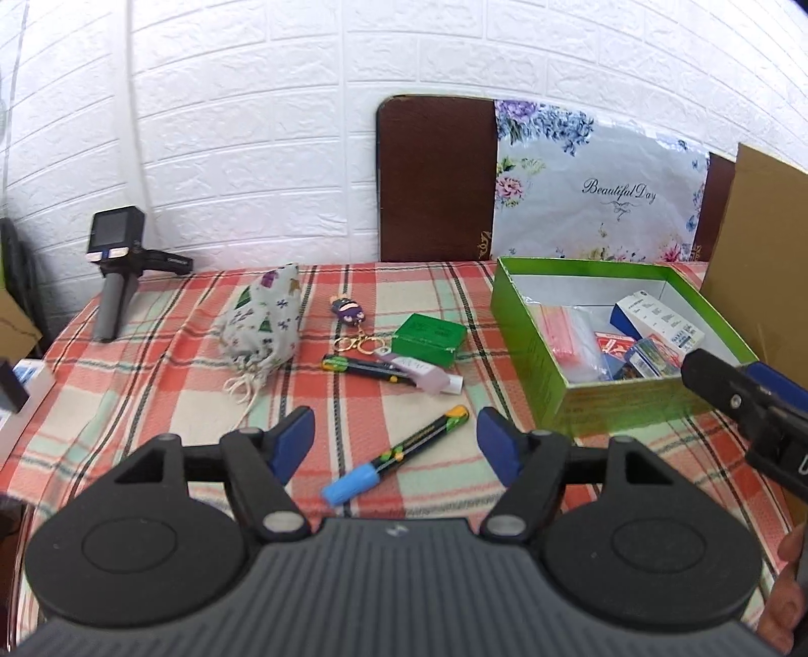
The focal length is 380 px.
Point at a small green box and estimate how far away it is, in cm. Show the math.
Position in the image: (433, 340)
Endpoints: (397, 330), (458, 347)
Size in pixels = √((458 - 397)² + (347 - 330)²) = 63 px
True size ≈ 6.0 cm
Distance = focal length · true size / size in pixels = 380 · 6.0 / 63 = 36.2 cm
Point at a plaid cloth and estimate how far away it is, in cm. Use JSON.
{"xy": [158, 379], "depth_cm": 33.3}
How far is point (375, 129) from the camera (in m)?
0.47
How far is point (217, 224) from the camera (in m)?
0.53
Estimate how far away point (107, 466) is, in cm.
24.2
